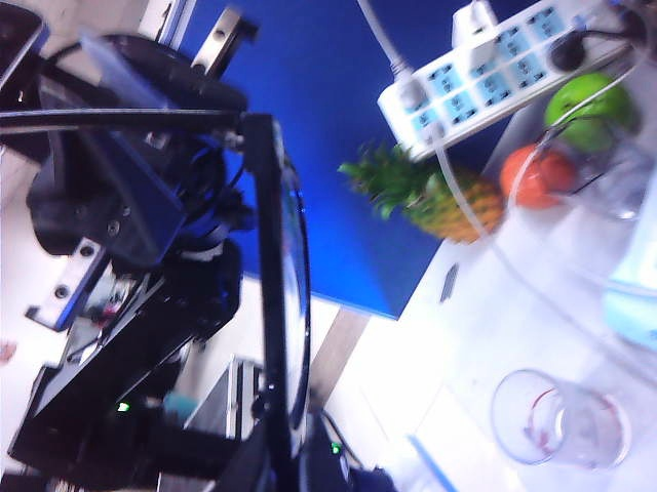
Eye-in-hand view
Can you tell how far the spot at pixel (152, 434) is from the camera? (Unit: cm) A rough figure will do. 49
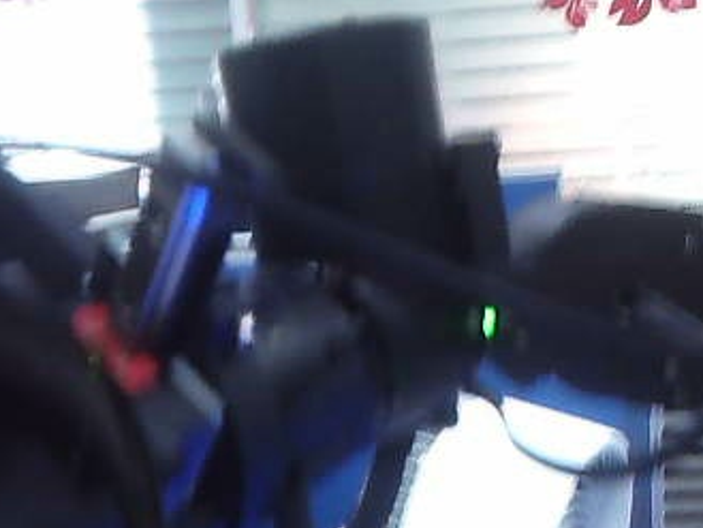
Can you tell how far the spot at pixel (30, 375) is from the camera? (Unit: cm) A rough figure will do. 20
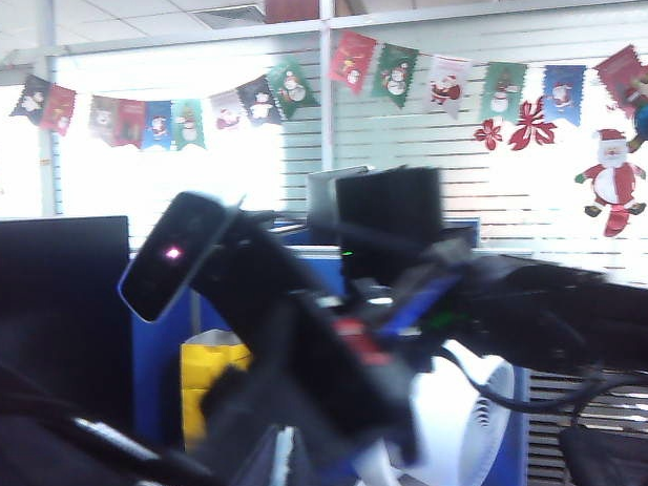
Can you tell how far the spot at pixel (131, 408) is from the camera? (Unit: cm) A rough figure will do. 53
